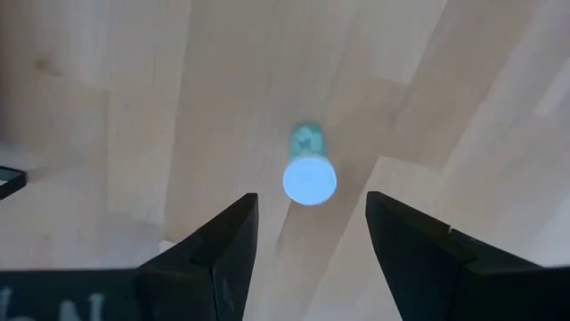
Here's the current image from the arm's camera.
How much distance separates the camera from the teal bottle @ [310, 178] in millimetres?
139
